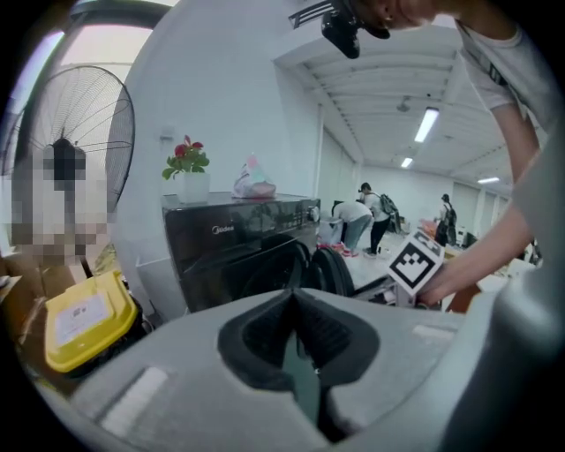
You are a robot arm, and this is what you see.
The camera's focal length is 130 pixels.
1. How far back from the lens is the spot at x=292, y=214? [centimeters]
43.3
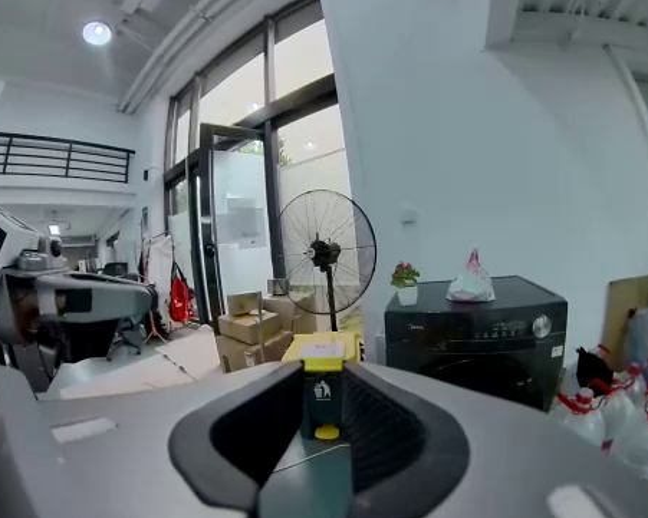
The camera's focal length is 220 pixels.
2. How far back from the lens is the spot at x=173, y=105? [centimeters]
305.0
